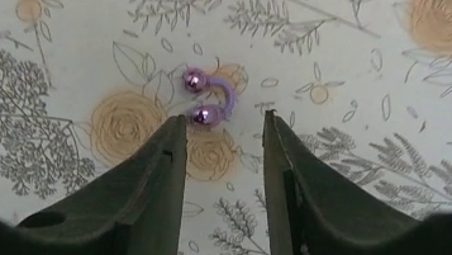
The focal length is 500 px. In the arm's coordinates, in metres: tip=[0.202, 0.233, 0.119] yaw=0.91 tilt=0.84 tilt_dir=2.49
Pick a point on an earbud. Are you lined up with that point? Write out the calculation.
Earbud: at (208, 116)
Spot straight below the gripper: (229, 95)
Error right in the picture ≈ -0.010 m
Error up in the picture ≈ -0.009 m
Picture right, in the arm's axes = (cos(yaw), sin(yaw)) = (cos(0.91), sin(0.91)) = (0.614, 0.790)
Picture up, in the arm's axes = (-sin(yaw), cos(yaw)) = (-0.790, 0.614)
Move = error right × picture right + error up × picture up = -0.010 × (0.614, 0.790) + (-0.009) × (-0.790, 0.614) = (0.001, -0.013) m
Target = tip + move = (0.202, 0.233) + (0.001, -0.013) = (0.203, 0.220) m
Distance to move = √(0.001² + (-0.013)²) = 0.013 m
Lined up (within 0.02 m)? 0.013 < 0.02, so yes
